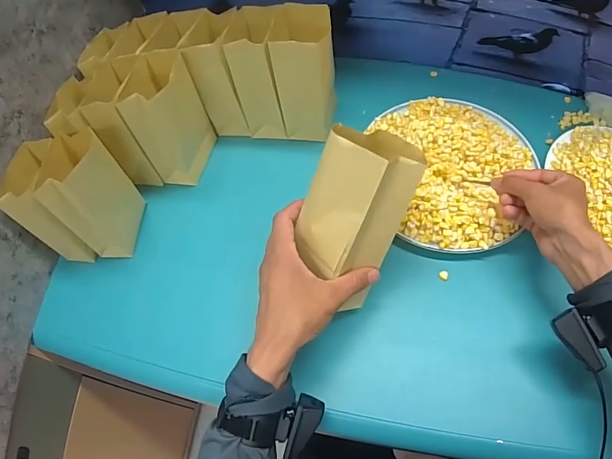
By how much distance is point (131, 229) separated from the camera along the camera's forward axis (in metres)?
0.595

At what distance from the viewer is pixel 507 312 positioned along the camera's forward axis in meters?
0.471

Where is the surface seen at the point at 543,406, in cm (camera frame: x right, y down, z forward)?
(26.2, 19.0, 40.8)

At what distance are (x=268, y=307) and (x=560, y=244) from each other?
0.298 m

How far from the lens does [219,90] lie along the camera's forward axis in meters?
0.580

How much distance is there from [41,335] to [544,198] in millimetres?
697

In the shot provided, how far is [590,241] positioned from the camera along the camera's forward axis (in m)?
0.360

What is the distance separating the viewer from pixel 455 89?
648 mm

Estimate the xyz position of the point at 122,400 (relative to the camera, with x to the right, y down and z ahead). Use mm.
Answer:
(-398, 343, 830)

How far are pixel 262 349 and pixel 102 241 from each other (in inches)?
12.75

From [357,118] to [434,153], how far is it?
0.504 ft

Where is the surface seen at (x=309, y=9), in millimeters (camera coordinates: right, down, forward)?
(-3, -281, 511)

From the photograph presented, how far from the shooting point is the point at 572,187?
1.337ft

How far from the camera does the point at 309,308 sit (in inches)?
15.83

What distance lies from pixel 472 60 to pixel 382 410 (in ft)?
1.779

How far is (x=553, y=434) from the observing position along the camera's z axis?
0.389 meters

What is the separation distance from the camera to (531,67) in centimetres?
60.9

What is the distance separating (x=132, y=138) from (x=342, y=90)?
1.089 feet
